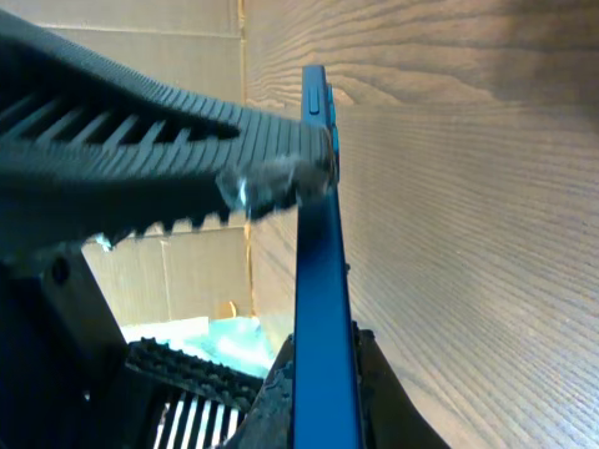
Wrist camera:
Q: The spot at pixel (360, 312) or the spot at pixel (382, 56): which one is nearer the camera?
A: the spot at pixel (382, 56)
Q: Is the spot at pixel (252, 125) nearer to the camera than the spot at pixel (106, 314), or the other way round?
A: the spot at pixel (252, 125)
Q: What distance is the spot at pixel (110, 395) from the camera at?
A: 13.7 cm
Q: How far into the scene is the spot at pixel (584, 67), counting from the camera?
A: 14.5 cm
